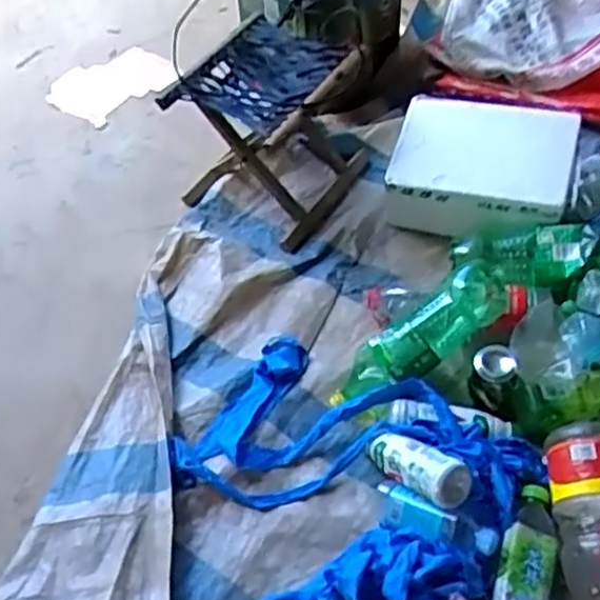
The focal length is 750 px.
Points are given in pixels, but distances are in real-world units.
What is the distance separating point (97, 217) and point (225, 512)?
0.797 metres

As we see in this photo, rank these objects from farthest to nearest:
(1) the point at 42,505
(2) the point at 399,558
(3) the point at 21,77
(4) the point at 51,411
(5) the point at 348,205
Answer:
(3) the point at 21,77 → (5) the point at 348,205 → (4) the point at 51,411 → (1) the point at 42,505 → (2) the point at 399,558

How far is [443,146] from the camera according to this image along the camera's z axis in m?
1.483

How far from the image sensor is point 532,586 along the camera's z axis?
1.026 metres

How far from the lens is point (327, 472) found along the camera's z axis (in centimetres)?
119.2

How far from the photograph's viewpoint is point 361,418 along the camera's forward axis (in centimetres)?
123.5

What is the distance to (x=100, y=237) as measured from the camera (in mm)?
1652

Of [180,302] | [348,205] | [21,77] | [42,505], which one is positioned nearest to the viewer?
[42,505]

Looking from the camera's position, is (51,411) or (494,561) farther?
(51,411)

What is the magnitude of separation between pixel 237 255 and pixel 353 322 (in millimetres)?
288

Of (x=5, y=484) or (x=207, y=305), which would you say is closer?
(x=5, y=484)

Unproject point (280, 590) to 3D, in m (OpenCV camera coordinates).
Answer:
(-0.028, 0.420, 1.082)

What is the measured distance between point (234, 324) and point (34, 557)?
534 millimetres

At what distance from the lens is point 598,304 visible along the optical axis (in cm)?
123.9

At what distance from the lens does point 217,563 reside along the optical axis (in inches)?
43.93

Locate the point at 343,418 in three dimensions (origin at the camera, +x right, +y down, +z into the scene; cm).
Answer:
(7.2, 19.5, 123.2)

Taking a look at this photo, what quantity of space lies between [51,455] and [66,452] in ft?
0.108

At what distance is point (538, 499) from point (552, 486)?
0.101ft

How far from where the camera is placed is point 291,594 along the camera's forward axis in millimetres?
1069

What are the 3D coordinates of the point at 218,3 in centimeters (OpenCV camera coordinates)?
(-24.2, -88.0, 221.2)

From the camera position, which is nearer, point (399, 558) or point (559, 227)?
point (399, 558)

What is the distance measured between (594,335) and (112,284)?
36.82 inches

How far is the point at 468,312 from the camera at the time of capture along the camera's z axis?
1.289m
